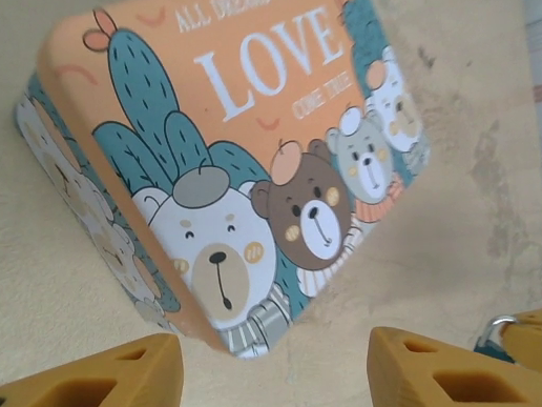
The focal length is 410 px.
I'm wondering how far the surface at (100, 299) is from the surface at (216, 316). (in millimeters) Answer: 75
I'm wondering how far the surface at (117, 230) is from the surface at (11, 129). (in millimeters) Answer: 67
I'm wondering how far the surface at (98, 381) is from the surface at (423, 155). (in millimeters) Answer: 216
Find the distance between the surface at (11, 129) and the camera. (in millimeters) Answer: 169
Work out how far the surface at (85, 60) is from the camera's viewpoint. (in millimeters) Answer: 120
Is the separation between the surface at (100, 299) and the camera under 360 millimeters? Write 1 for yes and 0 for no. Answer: 1
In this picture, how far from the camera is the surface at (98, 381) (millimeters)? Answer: 71
